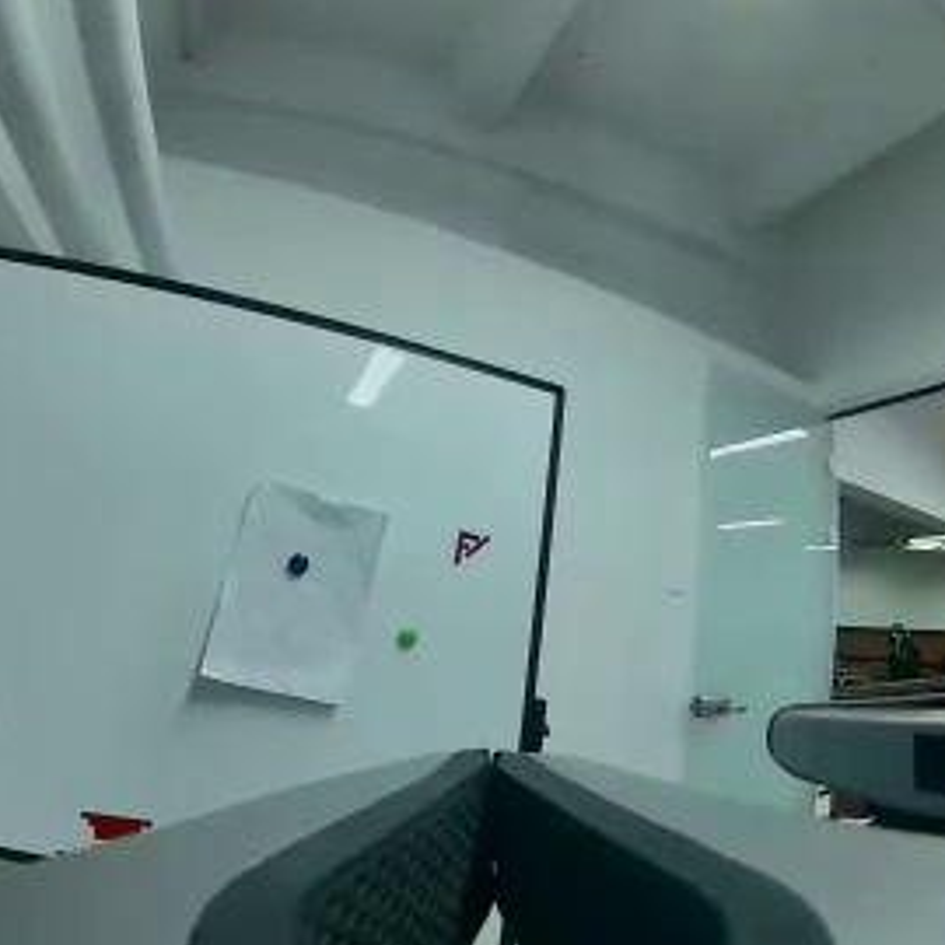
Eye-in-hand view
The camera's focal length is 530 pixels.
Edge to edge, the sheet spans 21.7 cm.
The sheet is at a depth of 74.5 cm.
